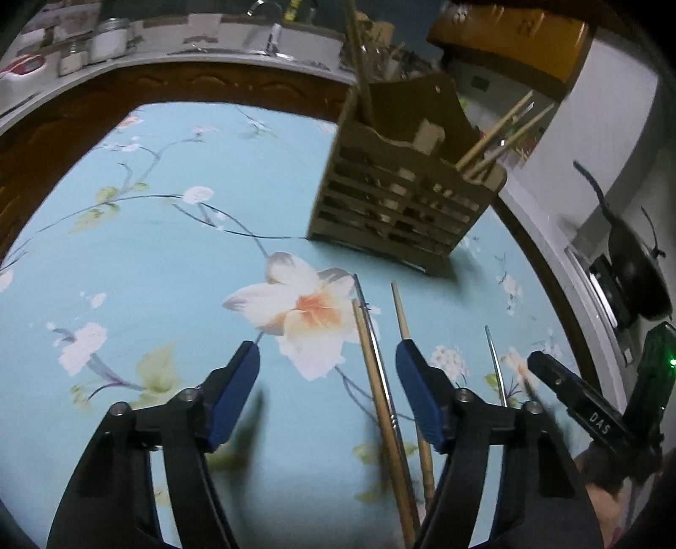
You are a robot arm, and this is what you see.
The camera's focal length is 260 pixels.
> Is the separation between the spot at pixel 182,338 and the camera under 30 cm?
Yes
> So how far is the spot at pixel 315,100 from the spot at pixel 123,145?
About 100.0 cm
> Estimate the true distance between the spot at pixel 485,391 and the spot at pixel 249,146.
About 40.9 cm
> Which sits closer to the camera, the spot at pixel 315,100 or the spot at pixel 518,327, in this frame?
The spot at pixel 518,327
> Which is the more distant of the spot at pixel 485,391 and the spot at pixel 505,242?
The spot at pixel 505,242
> How much distance separates the camera from the spot at pixel 249,146?
About 32.5 cm
> Say the depth of the spot at pixel 123,145.
About 25.6 cm
